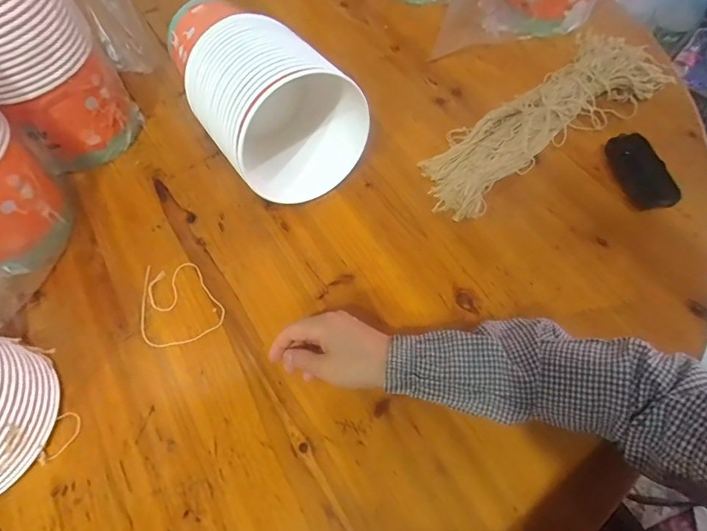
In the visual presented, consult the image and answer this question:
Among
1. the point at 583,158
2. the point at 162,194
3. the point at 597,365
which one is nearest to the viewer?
the point at 597,365

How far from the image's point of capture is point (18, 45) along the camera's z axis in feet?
1.630

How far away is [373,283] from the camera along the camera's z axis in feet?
1.666

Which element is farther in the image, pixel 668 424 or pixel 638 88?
pixel 638 88

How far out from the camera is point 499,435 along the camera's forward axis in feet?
1.338

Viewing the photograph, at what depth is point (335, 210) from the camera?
0.566m

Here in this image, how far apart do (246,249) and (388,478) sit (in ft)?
1.022

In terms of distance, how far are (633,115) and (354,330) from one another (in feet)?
1.639

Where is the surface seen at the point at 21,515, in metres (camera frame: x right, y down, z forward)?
(-0.314, 0.237, 0.438)

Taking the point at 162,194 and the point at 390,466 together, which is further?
the point at 162,194

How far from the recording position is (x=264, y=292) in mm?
518

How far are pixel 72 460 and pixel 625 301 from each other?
59.8 centimetres

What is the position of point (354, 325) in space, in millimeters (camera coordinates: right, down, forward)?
(2, 56, 405)

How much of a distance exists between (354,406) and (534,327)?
0.195 meters

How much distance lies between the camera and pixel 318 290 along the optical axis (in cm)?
51.2

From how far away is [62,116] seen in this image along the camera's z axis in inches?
22.46

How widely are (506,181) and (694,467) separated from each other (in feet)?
1.170

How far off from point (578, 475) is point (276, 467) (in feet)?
0.927

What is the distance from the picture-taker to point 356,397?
0.447 meters

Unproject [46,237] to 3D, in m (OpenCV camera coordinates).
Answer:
(-0.376, -0.035, 0.567)

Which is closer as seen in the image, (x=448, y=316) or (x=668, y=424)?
(x=668, y=424)

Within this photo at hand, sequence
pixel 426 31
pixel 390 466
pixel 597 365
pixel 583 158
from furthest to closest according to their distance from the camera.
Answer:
pixel 426 31, pixel 583 158, pixel 390 466, pixel 597 365

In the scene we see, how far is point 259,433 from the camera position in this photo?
1.460ft
